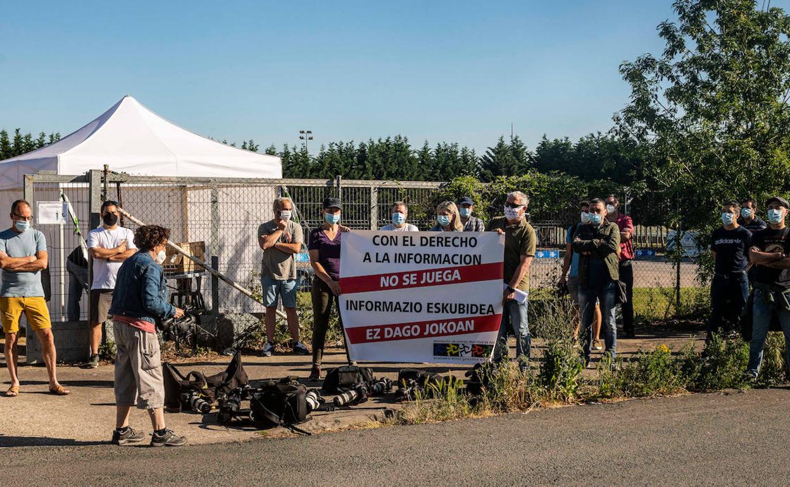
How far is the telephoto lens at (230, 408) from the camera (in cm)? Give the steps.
Opposite edges: (228, 395), (228, 423)
Physical size ≈ 24.3 cm
Size in the image = 423 - 395 = 28 px
Focal length ≈ 790 px
Depth = focal length × physical size / size in the image = 790 × 24.3 / 28 = 685.6 cm
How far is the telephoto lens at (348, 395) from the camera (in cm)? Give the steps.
Opposite edges: (335, 405), (367, 390)
Physical size ≈ 33.1 cm
Size in the image = √((367 - 335)² + (405 - 390)²) = 35 px
Depth = focal length × physical size / size in the image = 790 × 33.1 / 35 = 747.1 cm
